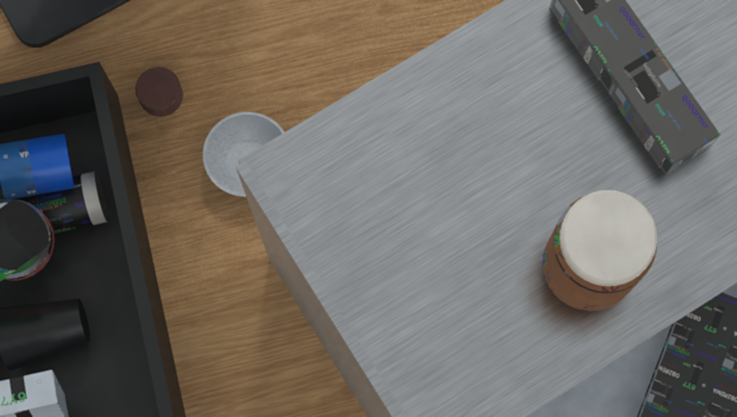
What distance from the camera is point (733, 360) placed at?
1346mm

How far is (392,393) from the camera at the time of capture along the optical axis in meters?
1.239

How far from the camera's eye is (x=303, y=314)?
1.650 metres

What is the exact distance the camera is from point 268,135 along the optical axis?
5.573 ft

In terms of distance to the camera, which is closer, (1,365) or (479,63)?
(479,63)

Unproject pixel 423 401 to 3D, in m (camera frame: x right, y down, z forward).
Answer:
(0.046, 0.160, 1.238)

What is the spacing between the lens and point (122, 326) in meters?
1.659

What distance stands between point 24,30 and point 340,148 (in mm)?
600

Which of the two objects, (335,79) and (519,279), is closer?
(519,279)

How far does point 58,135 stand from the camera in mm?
1611

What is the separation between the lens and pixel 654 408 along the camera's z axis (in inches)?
52.61

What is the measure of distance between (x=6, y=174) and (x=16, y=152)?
0.026 meters

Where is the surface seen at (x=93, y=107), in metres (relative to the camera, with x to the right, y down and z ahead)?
(-0.313, -0.115, 1.702)

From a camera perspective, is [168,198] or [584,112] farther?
[168,198]

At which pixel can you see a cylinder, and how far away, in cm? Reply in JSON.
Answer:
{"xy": [159, 91], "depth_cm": 169.4}

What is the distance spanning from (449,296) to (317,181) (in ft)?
0.493

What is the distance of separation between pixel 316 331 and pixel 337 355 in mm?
117

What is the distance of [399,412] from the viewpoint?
123.5 centimetres
